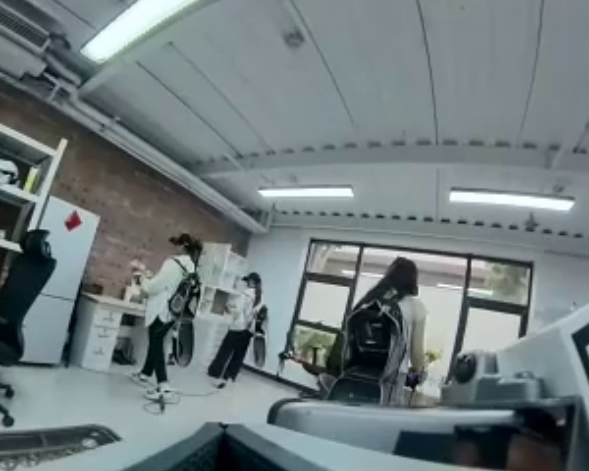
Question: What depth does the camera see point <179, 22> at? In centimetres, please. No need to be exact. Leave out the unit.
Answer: 172

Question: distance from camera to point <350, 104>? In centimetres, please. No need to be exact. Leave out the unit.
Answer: 266

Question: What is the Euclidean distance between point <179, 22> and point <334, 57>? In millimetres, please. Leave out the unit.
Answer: 1137

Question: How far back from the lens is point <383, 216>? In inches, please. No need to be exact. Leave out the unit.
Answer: 193

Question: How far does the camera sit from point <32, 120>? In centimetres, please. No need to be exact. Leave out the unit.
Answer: 221

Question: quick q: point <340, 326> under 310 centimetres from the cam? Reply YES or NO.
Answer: NO

